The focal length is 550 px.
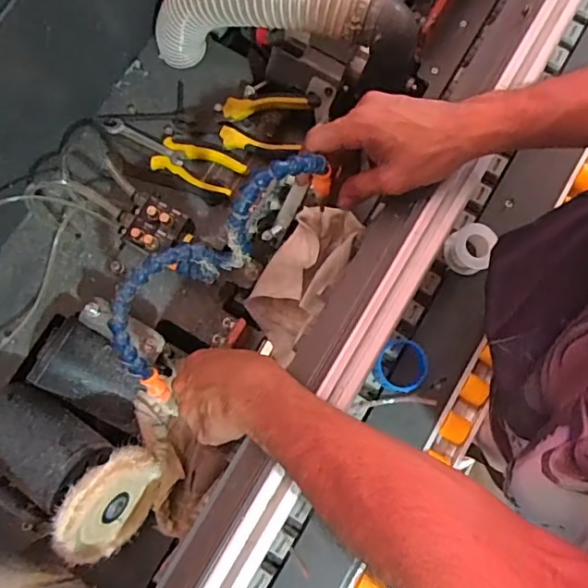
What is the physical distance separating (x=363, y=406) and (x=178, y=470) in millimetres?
190

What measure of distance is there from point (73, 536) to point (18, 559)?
55 millimetres

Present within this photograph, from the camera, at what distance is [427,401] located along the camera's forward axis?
1.793 feet

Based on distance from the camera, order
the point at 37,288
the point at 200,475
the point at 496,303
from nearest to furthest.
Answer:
1. the point at 496,303
2. the point at 200,475
3. the point at 37,288

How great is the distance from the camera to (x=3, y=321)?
22.73 inches

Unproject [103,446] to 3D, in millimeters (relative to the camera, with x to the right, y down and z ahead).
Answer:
(-171, 136, 489)

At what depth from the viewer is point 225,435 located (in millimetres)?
454

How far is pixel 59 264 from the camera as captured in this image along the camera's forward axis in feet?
1.930

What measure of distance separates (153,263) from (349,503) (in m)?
0.243

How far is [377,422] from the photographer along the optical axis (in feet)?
1.783

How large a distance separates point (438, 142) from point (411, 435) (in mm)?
283

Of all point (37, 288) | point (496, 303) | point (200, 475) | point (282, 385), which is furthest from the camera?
point (37, 288)

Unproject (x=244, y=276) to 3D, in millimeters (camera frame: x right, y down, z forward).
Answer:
(-49, -17, 541)

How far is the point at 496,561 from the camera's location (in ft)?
0.811

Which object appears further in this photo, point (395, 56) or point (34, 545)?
point (395, 56)

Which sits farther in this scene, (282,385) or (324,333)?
(324,333)

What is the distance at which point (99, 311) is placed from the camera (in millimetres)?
535

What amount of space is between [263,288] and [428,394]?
0.647 ft

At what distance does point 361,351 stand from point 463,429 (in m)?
0.187

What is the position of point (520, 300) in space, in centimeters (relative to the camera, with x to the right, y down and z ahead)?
(17.3, 0.5, 41.7)

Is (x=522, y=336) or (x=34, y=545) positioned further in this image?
(x=34, y=545)

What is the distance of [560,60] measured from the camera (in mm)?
626

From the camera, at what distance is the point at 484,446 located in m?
0.560
